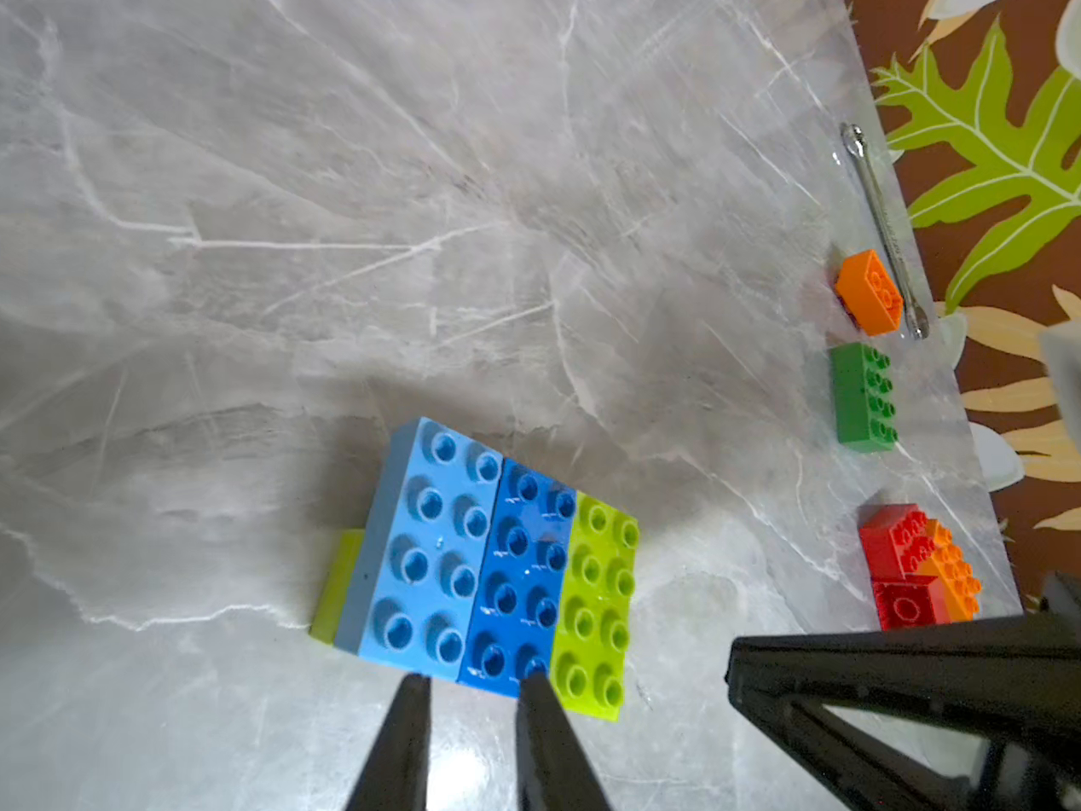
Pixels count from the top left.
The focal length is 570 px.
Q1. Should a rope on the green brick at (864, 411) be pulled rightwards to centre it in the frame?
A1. no

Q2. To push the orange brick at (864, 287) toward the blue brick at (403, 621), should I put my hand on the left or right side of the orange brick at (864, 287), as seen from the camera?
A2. right

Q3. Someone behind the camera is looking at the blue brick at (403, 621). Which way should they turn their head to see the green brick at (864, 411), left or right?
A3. right

